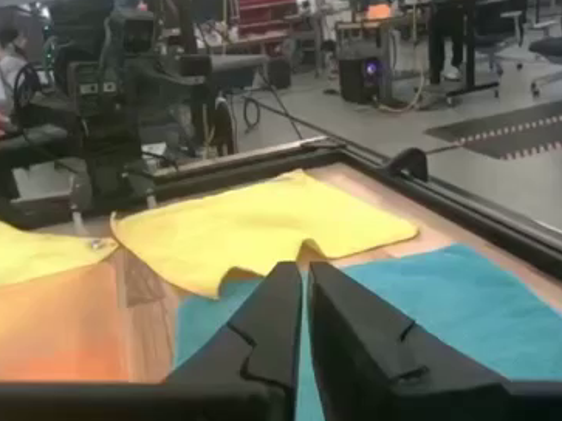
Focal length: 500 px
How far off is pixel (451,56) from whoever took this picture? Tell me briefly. From the lens, pixel (451,56) is about 193.4 inches away.
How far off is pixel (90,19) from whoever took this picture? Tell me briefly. From the lens, pixel (90,19) is about 23.2 inches away.
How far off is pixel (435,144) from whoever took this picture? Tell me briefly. From the lens, pixel (435,144) is about 147.1 inches away.
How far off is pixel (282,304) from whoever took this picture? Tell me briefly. From the lens, pixel (282,304) is about 3.3 inches away.
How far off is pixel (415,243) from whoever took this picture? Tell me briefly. From the lens, pixel (415,243) is about 20.6 inches away.
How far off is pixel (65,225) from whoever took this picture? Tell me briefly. From the lens, pixel (65,225) is about 27.3 inches away.
